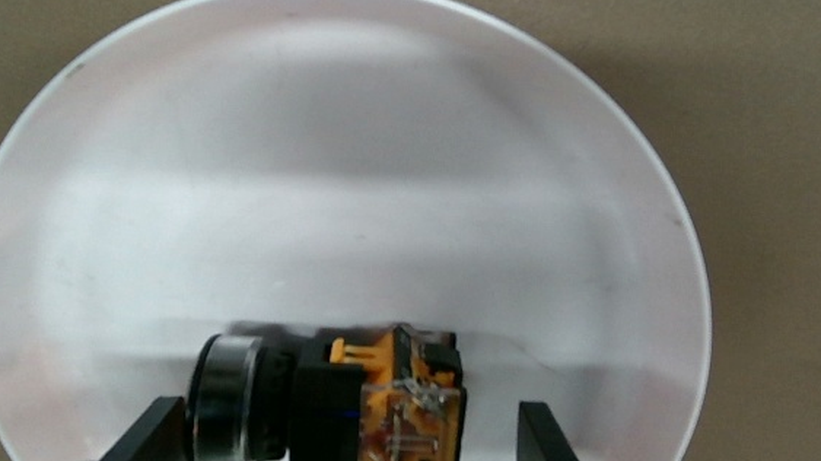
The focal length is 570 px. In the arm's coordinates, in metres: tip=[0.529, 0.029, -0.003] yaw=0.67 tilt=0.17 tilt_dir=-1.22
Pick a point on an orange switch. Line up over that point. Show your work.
Orange switch: at (334, 412)
Where the gripper would land: (357, 415)
Offset right in the picture ≈ -0.003 m
Offset up in the picture ≈ 0.019 m
Picture right, in the arm's axes = (cos(yaw), sin(yaw)) = (cos(0.67), sin(0.67)) = (0.784, 0.621)
Picture up, in the arm's axes = (-sin(yaw), cos(yaw)) = (-0.621, 0.784)
Move = offset right × picture right + offset up × picture up = -0.003 × (0.784, 0.621) + 0.019 × (-0.621, 0.784) = (-0.014, 0.013) m
New position = tip + move = (0.529, 0.029) + (-0.014, 0.013) = (0.515, 0.042) m
Distance to move = √((-0.014)² + 0.013²) = 0.019 m
Lined up before moving (within 0.02 m)? 0.019 < 0.02, so yes
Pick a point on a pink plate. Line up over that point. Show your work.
Pink plate: at (334, 136)
Where the gripper would land: (357, 415)
Offset right in the picture ≈ -0.003 m
Offset up in the picture ≈ 0.082 m
Picture right, in the arm's axes = (cos(yaw), sin(yaw)) = (cos(0.67), sin(0.67)) = (0.784, 0.621)
Picture up, in the arm's axes = (-sin(yaw), cos(yaw)) = (-0.621, 0.784)
Move = offset right × picture right + offset up × picture up = -0.003 × (0.784, 0.621) + 0.082 × (-0.621, 0.784) = (-0.053, 0.062) m
New position = tip + move = (0.529, 0.029) + (-0.053, 0.062) = (0.476, 0.091) m
Distance to move = √((-0.053)² + 0.062²) = 0.082 m
Lined up before moving (within 0.02 m)? 0.082 ≥ 0.02, so no
